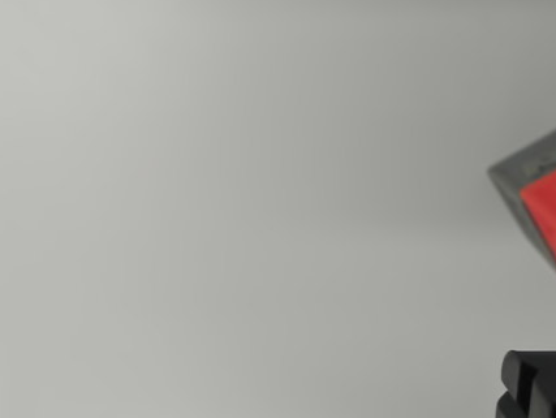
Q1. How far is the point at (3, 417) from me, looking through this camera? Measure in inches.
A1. 18.2 inches

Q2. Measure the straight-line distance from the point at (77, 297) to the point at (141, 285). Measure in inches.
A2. 1.7 inches

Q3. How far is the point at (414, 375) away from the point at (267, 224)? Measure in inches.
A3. 5.8 inches

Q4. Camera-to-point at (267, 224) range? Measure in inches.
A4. 16.2 inches

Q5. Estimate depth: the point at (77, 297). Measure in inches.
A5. 16.9 inches

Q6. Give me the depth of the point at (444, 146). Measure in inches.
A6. 15.5 inches

